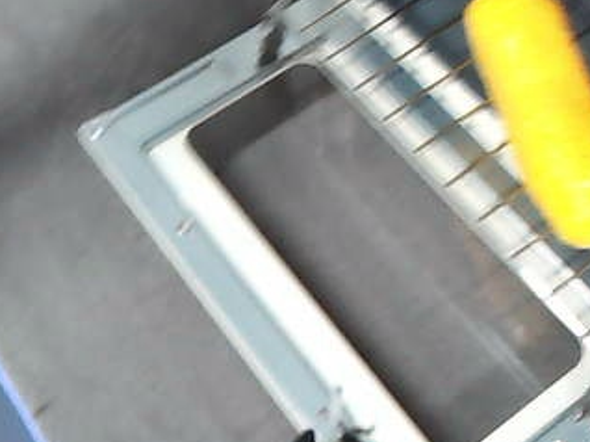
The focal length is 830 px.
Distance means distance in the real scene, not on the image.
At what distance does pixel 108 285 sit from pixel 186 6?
196 mm

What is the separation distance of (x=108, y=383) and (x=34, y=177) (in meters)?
0.14

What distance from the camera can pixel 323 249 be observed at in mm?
455

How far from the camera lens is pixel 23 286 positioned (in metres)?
0.46

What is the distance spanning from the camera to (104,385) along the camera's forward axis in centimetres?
42.5

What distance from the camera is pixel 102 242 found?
0.47 m

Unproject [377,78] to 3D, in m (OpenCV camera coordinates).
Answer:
(0.046, -0.079, 0.473)

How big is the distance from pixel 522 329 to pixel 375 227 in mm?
96

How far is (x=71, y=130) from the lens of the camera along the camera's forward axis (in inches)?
19.82

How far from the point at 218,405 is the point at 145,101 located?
168 millimetres

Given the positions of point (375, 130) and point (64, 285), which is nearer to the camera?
point (64, 285)

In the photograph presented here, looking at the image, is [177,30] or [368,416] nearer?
[368,416]

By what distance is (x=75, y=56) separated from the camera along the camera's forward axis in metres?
0.53

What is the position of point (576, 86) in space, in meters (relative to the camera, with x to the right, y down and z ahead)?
(0.120, -0.057, 0.358)

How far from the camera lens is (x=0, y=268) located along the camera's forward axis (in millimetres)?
462

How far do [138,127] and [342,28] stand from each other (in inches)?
4.93

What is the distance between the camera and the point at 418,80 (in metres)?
0.45

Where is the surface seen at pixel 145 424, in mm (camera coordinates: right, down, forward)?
(-75, 102, 414)

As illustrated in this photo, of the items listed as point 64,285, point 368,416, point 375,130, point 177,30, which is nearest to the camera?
point 368,416

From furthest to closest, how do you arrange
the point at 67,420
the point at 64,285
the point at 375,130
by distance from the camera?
the point at 375,130 > the point at 64,285 > the point at 67,420

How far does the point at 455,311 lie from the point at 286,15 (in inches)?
7.30

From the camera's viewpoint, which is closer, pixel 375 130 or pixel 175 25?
pixel 375 130

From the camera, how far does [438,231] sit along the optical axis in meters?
0.46
